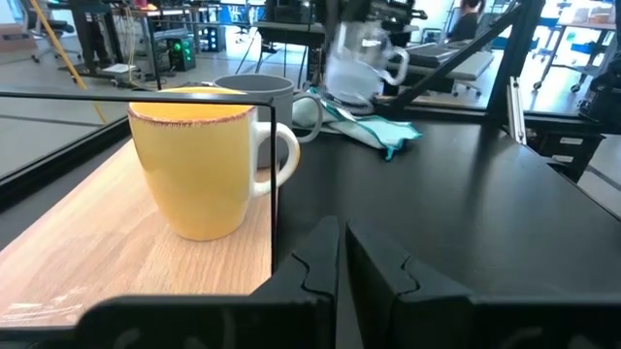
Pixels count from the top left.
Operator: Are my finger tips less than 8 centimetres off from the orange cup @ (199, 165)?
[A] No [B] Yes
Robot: A
